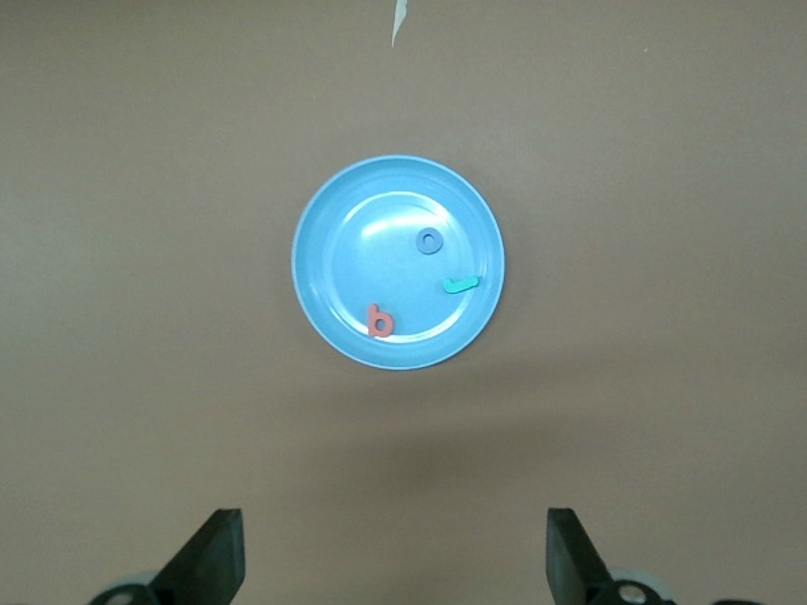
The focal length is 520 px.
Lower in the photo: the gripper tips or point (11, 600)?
point (11, 600)

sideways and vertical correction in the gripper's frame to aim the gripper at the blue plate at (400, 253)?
left 1.8 centimetres and up 10.1 centimetres

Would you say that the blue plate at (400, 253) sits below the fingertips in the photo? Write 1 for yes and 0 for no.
0

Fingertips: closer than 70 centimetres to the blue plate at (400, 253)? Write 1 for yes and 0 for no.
1

